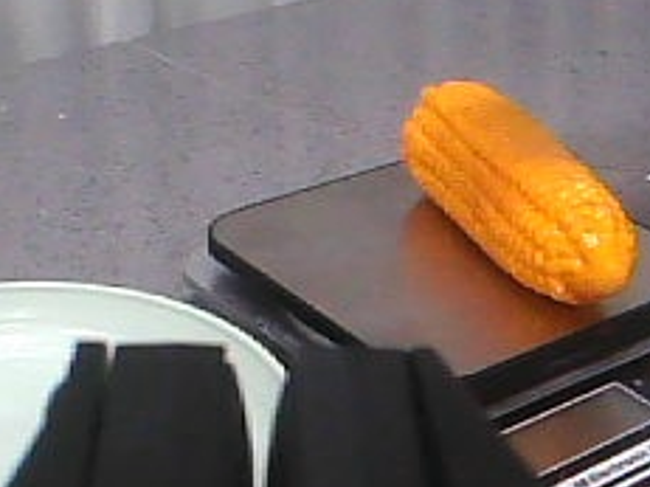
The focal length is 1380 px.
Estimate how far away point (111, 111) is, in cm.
75.0
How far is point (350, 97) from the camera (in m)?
0.759
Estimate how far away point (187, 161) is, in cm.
67.6
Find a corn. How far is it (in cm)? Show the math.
Position in the image: (533, 206)
Endpoints: (473, 239), (566, 146)
Size in pixels = √((566 − 473)² + (239 − 146)²) = 132 px
Actual size ≈ 4.6 cm
Distance = focal length × actual size / size in pixels = 1380 × 4.6 / 132 = 48.1 cm
